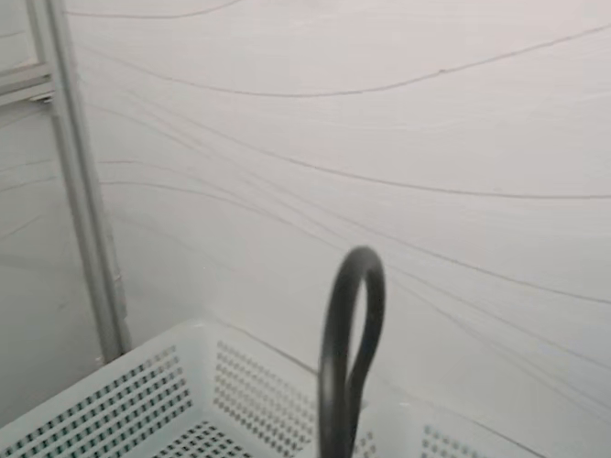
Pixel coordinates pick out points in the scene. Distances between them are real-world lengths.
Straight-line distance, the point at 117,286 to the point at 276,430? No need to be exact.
29cm

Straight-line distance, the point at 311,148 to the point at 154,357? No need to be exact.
32cm

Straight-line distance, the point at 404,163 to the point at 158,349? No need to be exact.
39cm

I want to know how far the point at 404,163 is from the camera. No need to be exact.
53cm

